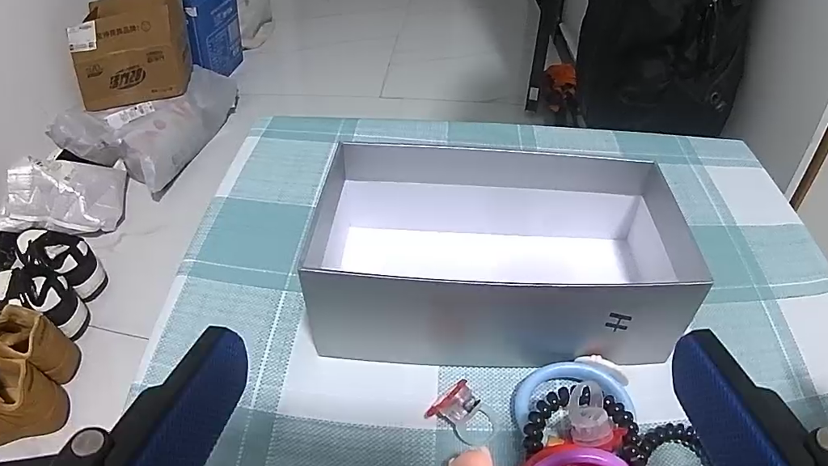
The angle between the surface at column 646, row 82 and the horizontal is 86 degrees.
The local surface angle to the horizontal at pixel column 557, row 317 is 90 degrees.
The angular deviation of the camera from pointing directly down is 47 degrees.
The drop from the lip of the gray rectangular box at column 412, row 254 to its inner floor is 5.9 centimetres.
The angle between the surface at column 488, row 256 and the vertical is 87 degrees.
